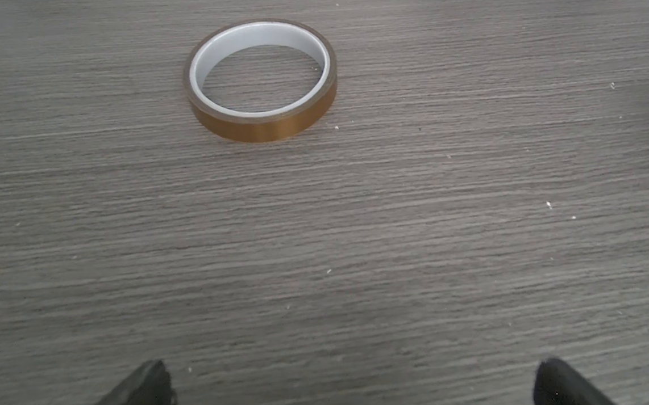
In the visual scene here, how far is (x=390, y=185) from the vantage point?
0.20 metres

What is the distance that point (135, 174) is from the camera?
8.11 inches

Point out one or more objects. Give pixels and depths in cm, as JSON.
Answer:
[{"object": "brown tape roll", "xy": [262, 79], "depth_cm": 24.5}]

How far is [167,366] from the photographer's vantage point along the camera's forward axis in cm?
15.7

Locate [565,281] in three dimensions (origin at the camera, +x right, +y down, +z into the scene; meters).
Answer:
(0.109, 0.033, 0.170)

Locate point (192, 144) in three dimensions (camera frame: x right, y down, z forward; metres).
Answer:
(-0.073, -0.032, 0.216)

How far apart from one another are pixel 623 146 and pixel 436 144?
11.0 cm

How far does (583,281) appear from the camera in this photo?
6.67 inches

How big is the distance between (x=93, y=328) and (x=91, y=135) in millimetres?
107

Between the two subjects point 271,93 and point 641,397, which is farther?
point 271,93

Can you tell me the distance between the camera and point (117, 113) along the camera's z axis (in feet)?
0.76

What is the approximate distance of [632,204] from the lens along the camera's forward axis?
18.9 cm

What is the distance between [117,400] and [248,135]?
147 mm

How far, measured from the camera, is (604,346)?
0.15 m

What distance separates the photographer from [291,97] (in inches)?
9.25

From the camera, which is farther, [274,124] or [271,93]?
[271,93]

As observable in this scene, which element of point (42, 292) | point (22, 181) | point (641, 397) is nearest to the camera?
point (641, 397)

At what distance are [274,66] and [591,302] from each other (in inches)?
8.52
